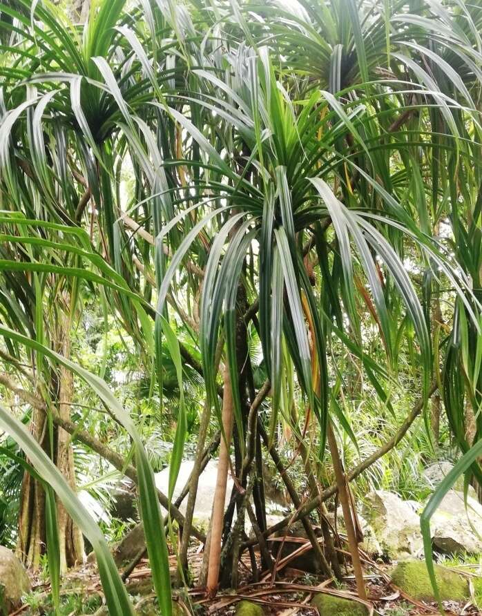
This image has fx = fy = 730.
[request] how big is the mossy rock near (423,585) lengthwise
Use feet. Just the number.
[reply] 1.5
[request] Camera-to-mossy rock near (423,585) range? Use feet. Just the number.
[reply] 13.9
